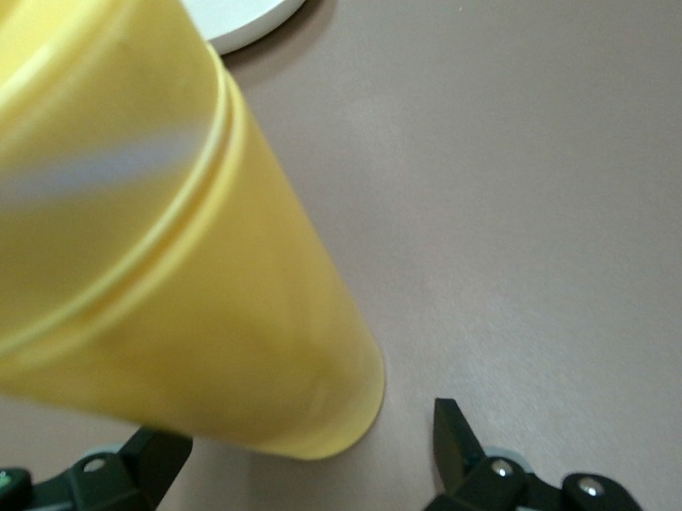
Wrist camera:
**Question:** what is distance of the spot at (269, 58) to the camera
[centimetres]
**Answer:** Looks like 30.9 centimetres.

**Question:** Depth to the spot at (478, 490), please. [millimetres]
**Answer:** 96 millimetres from the camera.

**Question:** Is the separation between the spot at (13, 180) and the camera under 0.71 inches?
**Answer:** no

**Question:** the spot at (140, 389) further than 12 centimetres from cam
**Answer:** no

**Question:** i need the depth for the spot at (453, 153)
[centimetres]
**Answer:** Roughly 22.3 centimetres from the viewpoint.

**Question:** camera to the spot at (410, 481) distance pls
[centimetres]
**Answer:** 15.4 centimetres or so.

